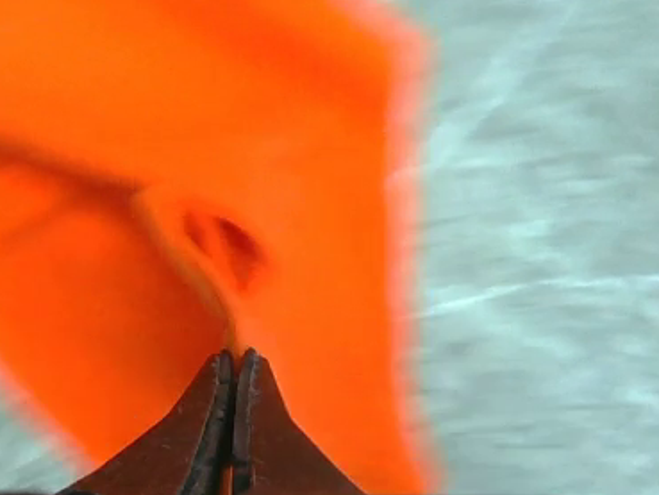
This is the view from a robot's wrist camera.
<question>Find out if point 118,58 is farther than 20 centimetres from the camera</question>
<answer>Yes.</answer>
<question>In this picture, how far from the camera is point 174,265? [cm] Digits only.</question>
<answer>26.6</answer>
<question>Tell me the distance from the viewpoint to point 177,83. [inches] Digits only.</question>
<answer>10.1</answer>
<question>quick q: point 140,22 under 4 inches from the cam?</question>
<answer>No.</answer>
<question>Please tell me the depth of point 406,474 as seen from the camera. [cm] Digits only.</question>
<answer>33.5</answer>
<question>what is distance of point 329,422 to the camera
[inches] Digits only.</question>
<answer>12.2</answer>
